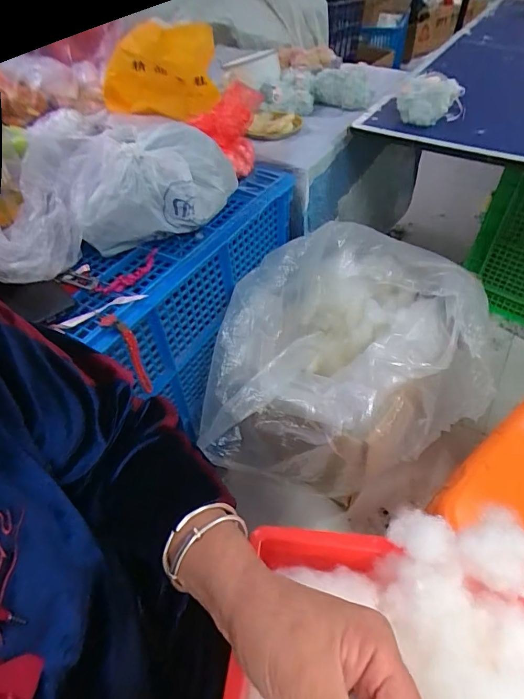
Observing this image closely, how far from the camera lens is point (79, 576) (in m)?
0.320

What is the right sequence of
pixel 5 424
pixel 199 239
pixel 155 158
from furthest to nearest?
pixel 199 239 > pixel 155 158 > pixel 5 424

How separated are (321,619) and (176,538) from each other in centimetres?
11.8

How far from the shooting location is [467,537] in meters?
0.315

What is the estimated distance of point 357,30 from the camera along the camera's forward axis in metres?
1.365

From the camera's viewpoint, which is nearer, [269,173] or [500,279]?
[269,173]

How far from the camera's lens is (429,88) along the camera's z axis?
828mm

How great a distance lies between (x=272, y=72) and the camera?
86.1 centimetres

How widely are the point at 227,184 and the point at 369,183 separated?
27.96 inches

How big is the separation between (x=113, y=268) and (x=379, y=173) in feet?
2.991

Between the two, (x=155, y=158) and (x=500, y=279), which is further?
(x=500, y=279)

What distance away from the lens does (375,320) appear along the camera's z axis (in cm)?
84.7

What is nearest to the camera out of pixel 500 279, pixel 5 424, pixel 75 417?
pixel 5 424

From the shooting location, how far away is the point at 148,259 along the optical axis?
60.4 cm

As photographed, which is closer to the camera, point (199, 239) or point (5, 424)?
point (5, 424)

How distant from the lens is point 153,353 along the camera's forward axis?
24.01 inches

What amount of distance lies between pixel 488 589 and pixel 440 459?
2.110ft

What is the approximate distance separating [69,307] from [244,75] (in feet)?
2.120

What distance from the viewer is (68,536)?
31.0 cm

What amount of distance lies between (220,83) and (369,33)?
876 mm

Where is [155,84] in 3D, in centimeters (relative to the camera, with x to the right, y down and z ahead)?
(-20.5, -51.0, 80.6)

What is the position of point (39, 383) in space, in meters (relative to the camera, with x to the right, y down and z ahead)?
(-0.157, 0.024, 0.294)

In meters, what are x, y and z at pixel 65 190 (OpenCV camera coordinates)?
(-0.261, -0.211, 0.556)
